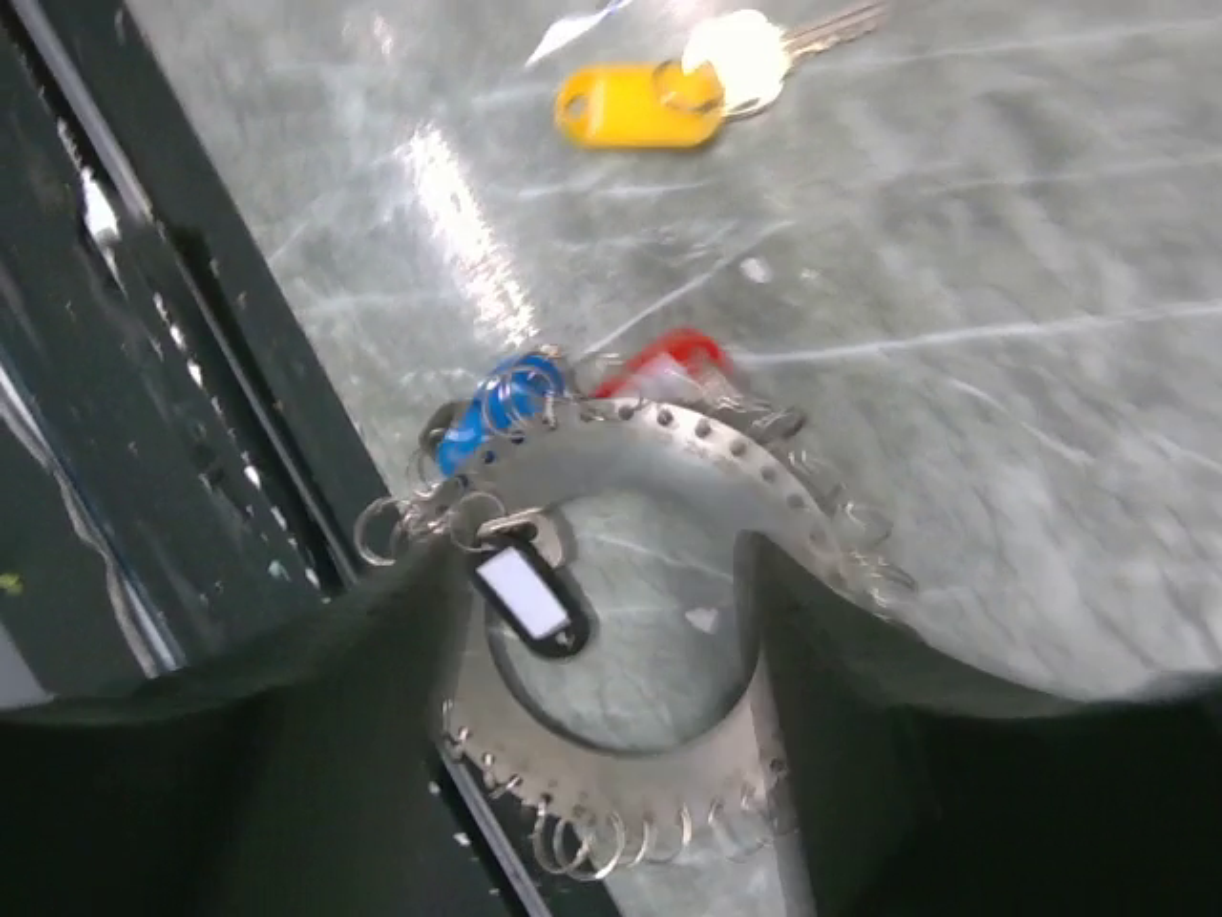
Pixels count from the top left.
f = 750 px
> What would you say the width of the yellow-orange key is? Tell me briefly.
2 cm
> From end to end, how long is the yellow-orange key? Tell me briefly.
Approximately 5 cm.
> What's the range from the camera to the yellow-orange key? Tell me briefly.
It's roughly 21 cm from the lens.
